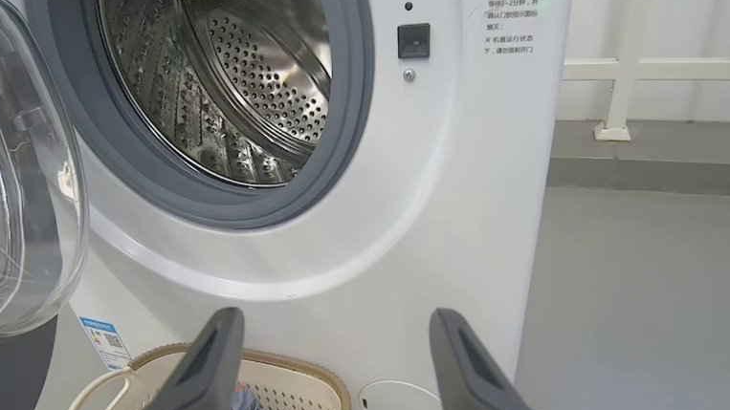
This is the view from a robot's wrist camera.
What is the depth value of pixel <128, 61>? 487 millimeters
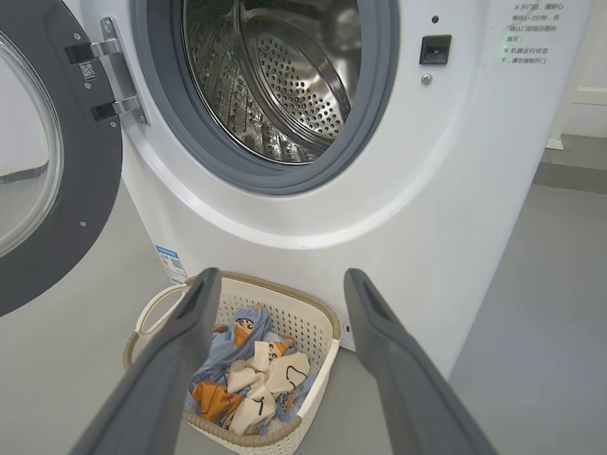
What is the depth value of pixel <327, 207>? 390 millimeters
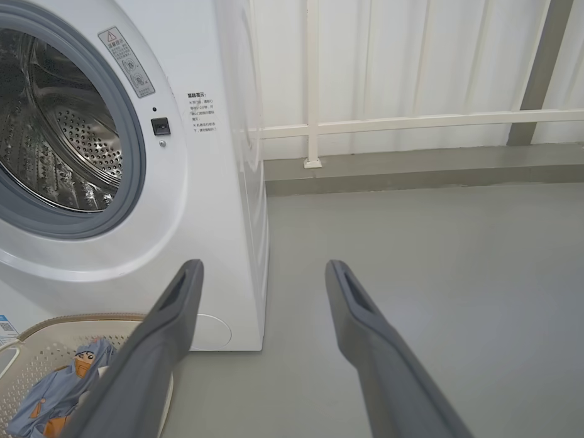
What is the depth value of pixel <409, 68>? 1109 millimeters
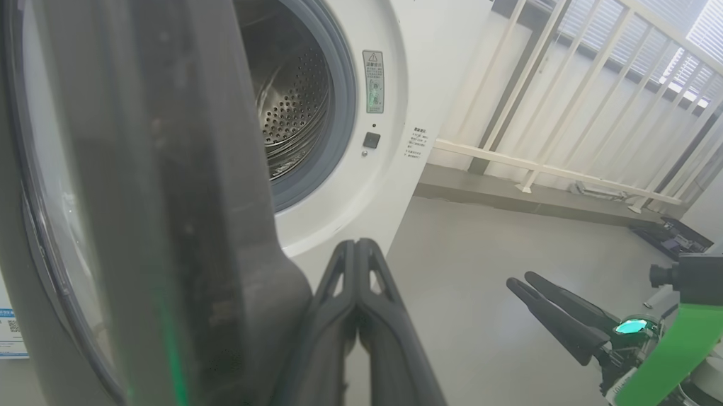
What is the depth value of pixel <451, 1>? 372 millimeters
